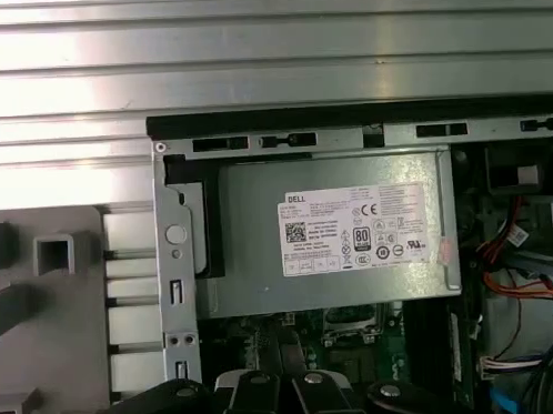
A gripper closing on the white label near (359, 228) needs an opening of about 41 mm.
